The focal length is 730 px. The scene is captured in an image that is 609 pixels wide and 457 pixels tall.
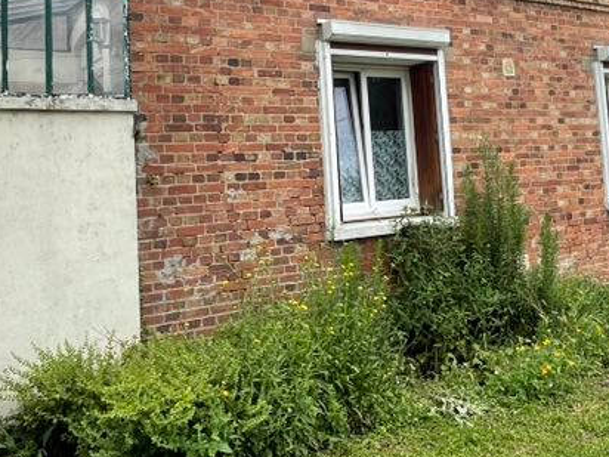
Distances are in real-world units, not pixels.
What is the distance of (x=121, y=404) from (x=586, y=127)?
19.8ft

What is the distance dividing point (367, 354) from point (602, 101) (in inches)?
189

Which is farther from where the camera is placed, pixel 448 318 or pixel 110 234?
pixel 448 318

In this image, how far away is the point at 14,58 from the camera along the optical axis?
5052 mm

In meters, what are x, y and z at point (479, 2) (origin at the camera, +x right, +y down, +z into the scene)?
(1.80, -2.31, 7.07)

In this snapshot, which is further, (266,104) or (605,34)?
(605,34)

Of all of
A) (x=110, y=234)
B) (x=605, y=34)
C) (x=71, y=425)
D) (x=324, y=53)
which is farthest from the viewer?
(x=605, y=34)

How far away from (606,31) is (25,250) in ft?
22.2

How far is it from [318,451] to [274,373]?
0.58m

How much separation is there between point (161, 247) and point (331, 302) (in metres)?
1.29

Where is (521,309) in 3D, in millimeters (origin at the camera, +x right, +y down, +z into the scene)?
(1930, 703, 6483)

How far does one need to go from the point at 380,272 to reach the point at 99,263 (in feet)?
7.73

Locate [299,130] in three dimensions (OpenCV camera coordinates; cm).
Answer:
(-3, -82, 598)

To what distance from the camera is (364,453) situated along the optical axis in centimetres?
471

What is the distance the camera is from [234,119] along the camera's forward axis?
5.67m

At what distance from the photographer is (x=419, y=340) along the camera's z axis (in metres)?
6.09

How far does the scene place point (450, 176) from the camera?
676cm

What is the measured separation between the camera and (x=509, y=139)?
7247 mm

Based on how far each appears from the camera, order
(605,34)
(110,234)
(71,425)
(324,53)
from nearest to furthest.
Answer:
(71,425) → (110,234) → (324,53) → (605,34)

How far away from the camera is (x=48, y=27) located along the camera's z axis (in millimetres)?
5027

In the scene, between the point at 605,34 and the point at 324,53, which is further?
the point at 605,34

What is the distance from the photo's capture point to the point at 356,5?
626 centimetres

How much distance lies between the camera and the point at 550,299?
659 centimetres
